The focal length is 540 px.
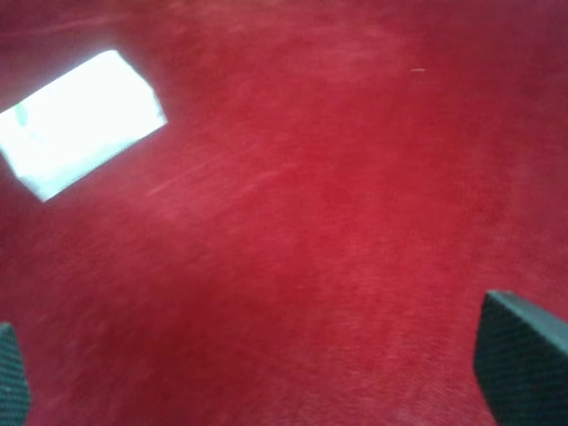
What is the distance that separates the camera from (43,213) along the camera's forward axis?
0.43 meters

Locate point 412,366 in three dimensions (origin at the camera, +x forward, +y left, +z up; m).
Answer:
(0.355, -0.079, -0.093)

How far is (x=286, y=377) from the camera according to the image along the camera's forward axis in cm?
35.8

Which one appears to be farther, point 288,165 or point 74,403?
point 288,165

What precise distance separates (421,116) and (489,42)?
9.9cm

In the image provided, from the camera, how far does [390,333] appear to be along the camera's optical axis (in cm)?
36.6

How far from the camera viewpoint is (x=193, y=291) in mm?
391

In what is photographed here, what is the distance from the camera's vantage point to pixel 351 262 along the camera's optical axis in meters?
0.39

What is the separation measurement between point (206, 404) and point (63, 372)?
10.1 cm

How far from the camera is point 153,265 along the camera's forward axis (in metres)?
0.40

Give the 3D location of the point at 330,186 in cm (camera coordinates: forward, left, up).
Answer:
(42.1, -3.2, 2.9)

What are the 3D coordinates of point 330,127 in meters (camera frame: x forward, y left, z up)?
(0.446, -0.034, 0.079)

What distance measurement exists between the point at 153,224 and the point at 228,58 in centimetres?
17.3

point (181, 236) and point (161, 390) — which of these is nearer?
point (161, 390)

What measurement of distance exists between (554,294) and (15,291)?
379 millimetres

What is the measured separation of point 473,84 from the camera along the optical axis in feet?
1.49

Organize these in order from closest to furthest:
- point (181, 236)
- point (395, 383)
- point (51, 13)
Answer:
point (395, 383)
point (181, 236)
point (51, 13)

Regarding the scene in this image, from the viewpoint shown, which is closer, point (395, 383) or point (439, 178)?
point (395, 383)

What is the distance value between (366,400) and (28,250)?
271mm

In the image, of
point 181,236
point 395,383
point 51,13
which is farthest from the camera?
point 51,13

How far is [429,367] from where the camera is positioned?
0.35 m

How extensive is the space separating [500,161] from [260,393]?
0.25m

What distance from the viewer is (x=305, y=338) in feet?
1.21
